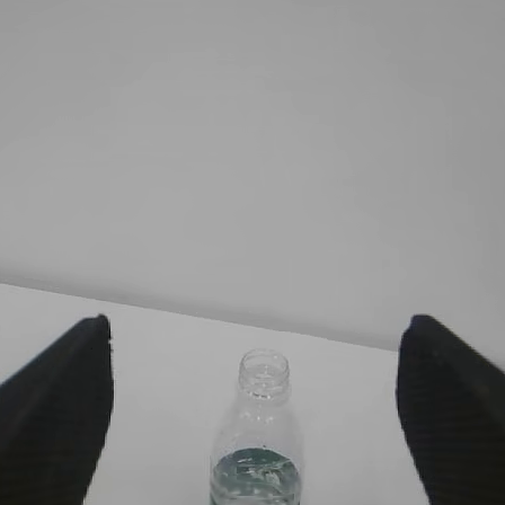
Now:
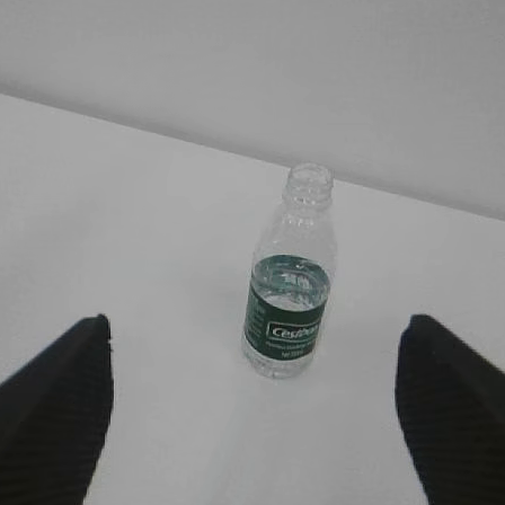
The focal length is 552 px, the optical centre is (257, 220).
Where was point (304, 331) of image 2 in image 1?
out of view
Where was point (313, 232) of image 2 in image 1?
[273, 429]
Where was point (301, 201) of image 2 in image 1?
[255, 396]
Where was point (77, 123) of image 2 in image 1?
[22, 304]
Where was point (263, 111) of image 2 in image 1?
[216, 274]
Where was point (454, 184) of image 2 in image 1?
hidden
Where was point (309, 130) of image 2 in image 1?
[265, 289]
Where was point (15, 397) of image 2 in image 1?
on the gripper
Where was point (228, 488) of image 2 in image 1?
out of view
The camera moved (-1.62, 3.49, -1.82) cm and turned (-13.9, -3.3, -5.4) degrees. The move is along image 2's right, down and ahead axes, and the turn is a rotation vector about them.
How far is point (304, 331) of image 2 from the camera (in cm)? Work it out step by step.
In image 1: out of view, so can't triangulate
Estimated depth ≈ 40.2 cm
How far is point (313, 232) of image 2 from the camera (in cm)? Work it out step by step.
In image 1: (273, 429)
Lens distortion: small
With the camera's turn undone = (273, 429) rotated by (13.9, 3.3, 5.4) degrees = (291, 289)
Parallax in y = 289 − 232 = 57 px
Pixels from centre = 289 − 220 = 69 px
Depth = (focal length × move down − pixels from centre × move ahead) ÷ parallax = (552 × 3.49 − 69 × (-1.82)) ÷ 57 = (1926.48 − (-125.58)) ÷ 57 = 2052.06 ÷ 57 = 36.0 cm
